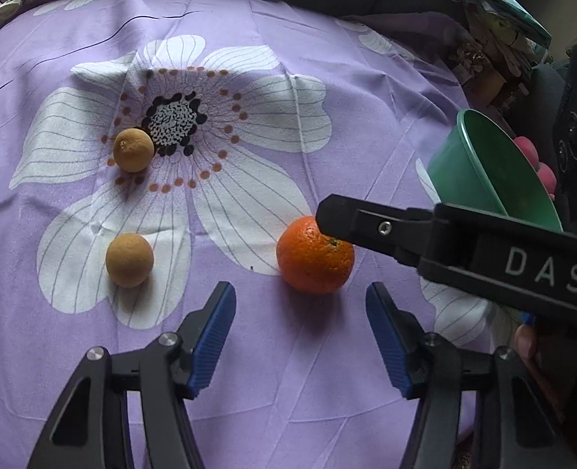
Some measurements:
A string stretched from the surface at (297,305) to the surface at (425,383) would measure 9.2 cm.
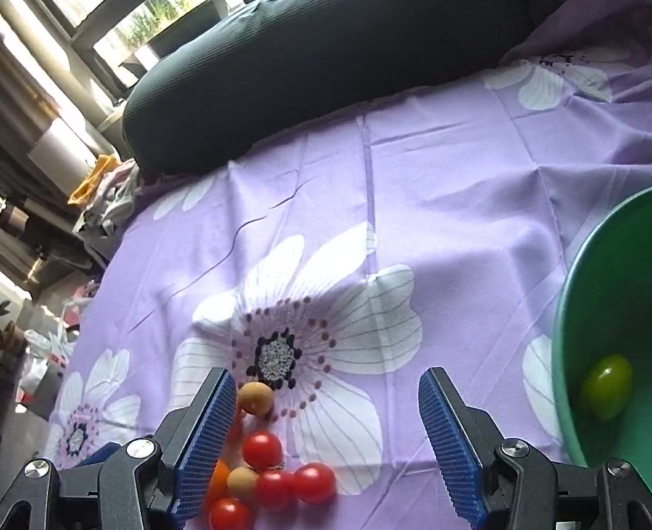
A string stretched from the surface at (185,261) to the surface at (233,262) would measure 10.3 cm.
